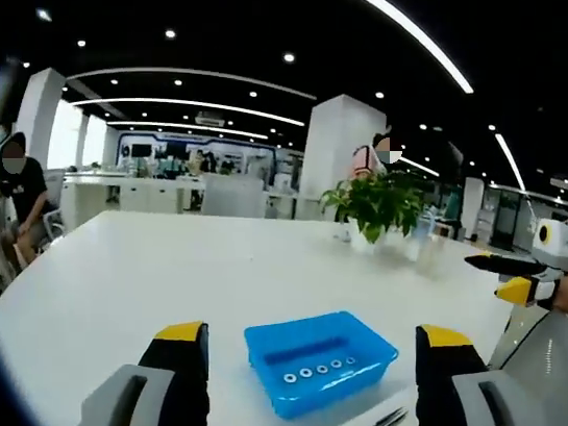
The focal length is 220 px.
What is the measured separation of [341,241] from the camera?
0.94 meters

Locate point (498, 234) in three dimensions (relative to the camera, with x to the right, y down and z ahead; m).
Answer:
(4.791, 0.456, 3.168)

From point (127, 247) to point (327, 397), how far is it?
2.100 ft

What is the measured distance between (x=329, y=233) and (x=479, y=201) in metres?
5.11

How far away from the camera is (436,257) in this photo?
0.59m

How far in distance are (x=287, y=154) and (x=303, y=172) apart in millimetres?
1401

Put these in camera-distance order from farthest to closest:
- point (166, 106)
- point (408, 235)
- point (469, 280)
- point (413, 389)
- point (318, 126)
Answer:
point (166, 106) → point (318, 126) → point (408, 235) → point (469, 280) → point (413, 389)

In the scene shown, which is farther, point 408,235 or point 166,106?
point 166,106

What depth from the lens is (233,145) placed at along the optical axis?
491.0 centimetres

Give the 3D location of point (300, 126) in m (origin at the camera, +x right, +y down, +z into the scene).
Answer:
(0.359, -2.083, 5.004)

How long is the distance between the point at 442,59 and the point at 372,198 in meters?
1.82

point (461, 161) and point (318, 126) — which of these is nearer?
point (461, 161)

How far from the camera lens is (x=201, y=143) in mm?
4747

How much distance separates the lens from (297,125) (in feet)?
16.34

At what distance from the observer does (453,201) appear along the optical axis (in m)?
1.39

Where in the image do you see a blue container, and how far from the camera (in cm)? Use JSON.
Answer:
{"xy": [320, 360], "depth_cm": 25.9}

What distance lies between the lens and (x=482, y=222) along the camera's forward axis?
3.59 meters

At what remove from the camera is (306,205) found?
3306 mm
